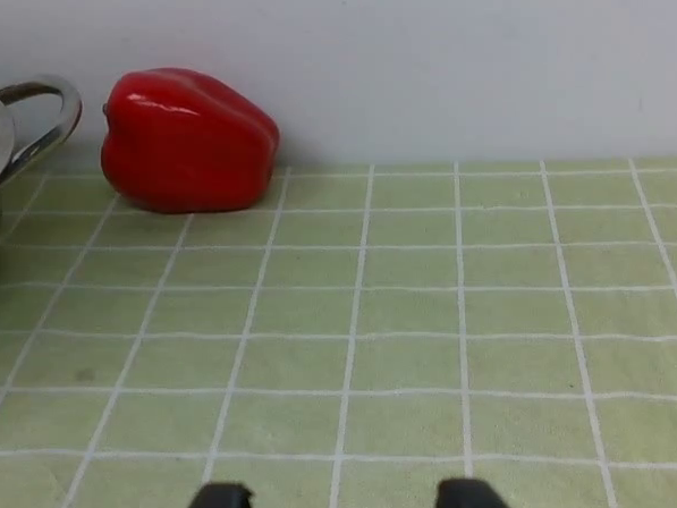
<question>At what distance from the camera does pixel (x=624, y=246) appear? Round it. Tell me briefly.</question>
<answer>Maybe 50 centimeters.</answer>
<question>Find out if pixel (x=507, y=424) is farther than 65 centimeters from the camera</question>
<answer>No</answer>
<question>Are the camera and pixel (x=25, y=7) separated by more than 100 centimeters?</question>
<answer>No</answer>
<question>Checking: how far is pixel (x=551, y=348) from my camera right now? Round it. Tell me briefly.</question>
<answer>43 centimeters from the camera.</answer>
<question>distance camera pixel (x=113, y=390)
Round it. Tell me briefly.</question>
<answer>It's roughly 42 centimeters from the lens.</answer>
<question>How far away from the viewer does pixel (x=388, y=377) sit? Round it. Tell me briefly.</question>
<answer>It's about 42 centimeters away.</answer>
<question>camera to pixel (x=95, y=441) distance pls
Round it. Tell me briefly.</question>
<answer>It's 39 centimeters away.</answer>
